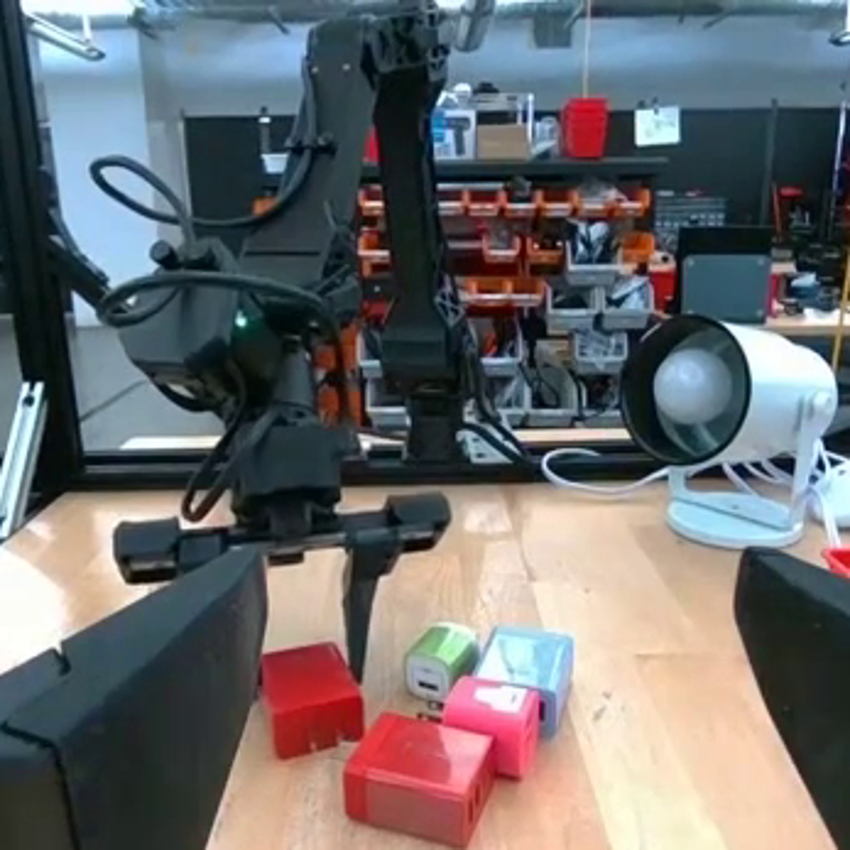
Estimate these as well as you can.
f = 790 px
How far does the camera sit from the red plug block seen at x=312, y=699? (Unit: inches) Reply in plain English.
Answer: The red plug block seen at x=312, y=699 sits 15 in from the camera.
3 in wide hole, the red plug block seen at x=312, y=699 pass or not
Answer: yes
